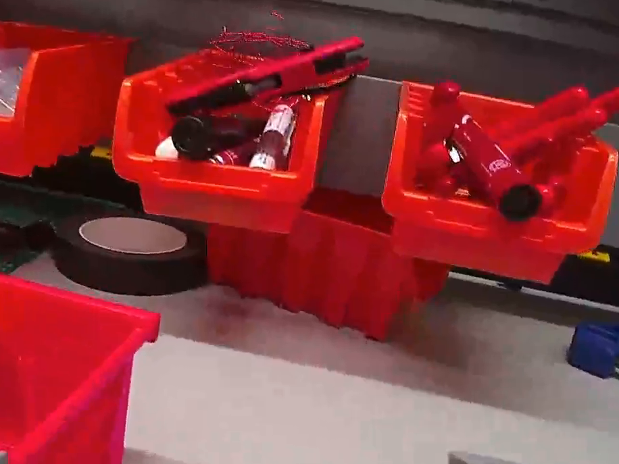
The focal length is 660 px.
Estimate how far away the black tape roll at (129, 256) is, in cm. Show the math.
Real size ~ 10.7 cm
Edges: (51, 251), (205, 257)
Size in pixels = sqrt((205 - 51)**2 + (257 - 251)**2) = 154 px
Depth = focal length * real size / size in pixels = 660 * 10.7 / 154 = 45.9 cm
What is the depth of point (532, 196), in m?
0.287
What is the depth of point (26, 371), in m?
0.263
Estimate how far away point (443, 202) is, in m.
0.308
